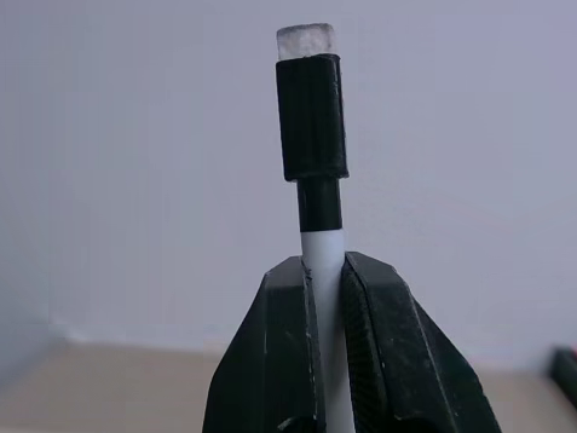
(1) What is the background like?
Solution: A plain pale wall above a beige surface, out of focus
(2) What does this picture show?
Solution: A black two-fingered gripper holds a white marker with a black cap upright in front of a blurry, pale background.
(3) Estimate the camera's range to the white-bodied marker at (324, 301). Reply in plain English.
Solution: Depth: 3.7 inches.
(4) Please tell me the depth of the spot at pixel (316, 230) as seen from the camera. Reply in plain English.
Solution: Estimated at 3.8 inches.
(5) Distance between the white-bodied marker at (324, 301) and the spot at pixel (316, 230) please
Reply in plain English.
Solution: roughly 0.6 inches
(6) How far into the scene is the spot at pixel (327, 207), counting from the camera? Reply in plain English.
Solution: Around 3.8 inches.
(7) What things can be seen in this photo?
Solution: Gripper fingers, a marker with a cap, a pale wall, a beige surface, and a blurry dark object at the right edge
